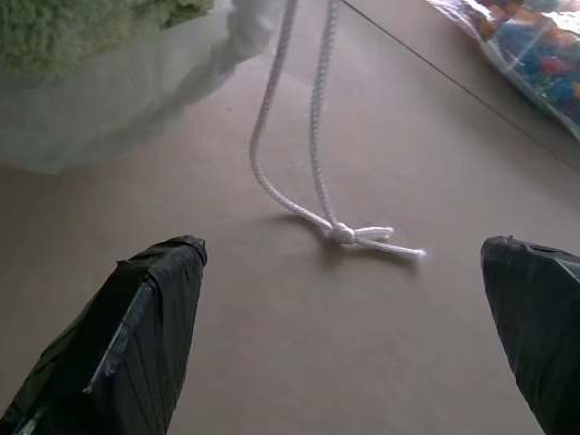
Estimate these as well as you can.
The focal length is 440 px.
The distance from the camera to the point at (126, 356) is 2.4 inches.
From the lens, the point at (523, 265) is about 3.3 inches away.
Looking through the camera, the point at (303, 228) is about 6.3 inches away.
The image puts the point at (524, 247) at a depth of 3.4 inches.
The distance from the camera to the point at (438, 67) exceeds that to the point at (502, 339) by 6.7 inches.
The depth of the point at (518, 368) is 3.3 inches.
